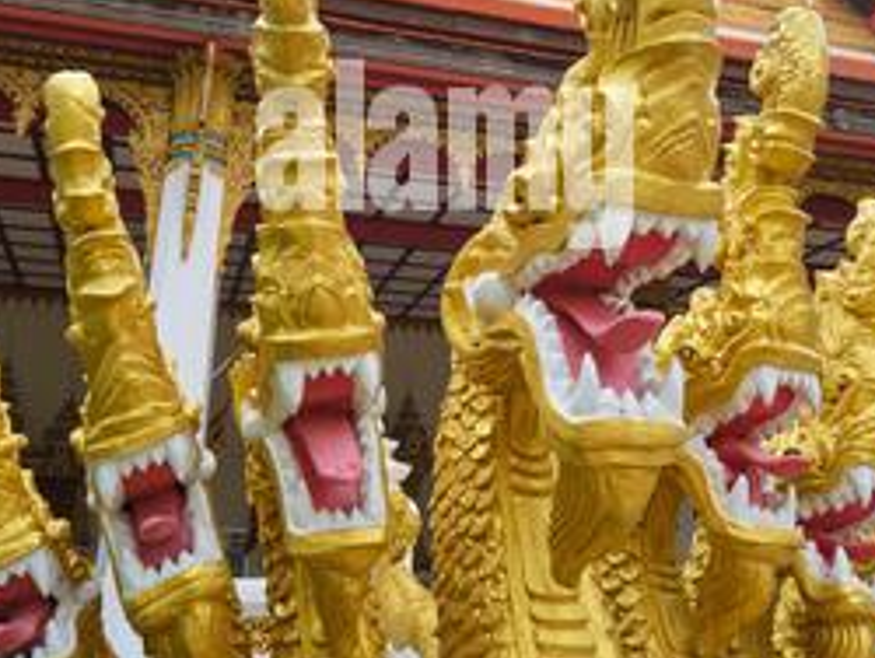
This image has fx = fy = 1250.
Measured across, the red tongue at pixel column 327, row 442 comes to 0.1 m.
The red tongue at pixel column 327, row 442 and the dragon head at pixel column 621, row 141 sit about 0.7 m from each other.
